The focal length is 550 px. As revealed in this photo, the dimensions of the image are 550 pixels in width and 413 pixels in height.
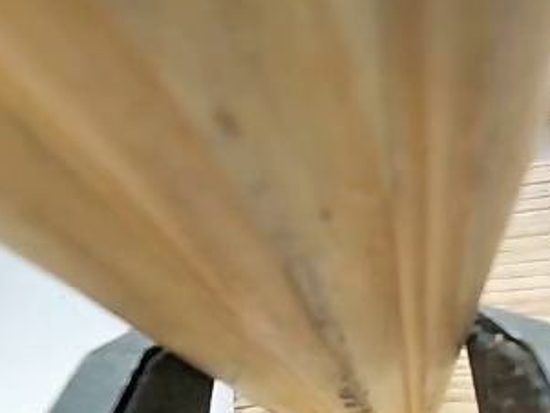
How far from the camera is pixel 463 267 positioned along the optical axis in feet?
0.205

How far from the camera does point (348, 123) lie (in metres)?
0.041

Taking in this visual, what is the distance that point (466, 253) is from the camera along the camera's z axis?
60 mm

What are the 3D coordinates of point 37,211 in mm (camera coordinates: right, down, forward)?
(-18, 1, 47)

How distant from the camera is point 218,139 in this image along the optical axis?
0.041 m

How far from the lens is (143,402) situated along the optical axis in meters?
0.067

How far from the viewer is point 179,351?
0.073m

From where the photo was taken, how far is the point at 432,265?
0.059 meters

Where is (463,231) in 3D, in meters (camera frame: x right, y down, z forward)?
(0.019, 0.002, 0.056)

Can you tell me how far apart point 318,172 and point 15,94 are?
0.021 meters

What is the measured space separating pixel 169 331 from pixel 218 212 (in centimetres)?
2.4

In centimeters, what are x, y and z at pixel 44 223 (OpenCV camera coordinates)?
(-1.8, 0.2, 4.8)

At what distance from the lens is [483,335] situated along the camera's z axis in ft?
0.263

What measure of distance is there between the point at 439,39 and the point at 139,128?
0.021 metres

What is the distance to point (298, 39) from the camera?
0.118 ft

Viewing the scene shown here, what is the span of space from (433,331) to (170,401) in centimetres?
3.7

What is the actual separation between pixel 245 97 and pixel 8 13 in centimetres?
1.4
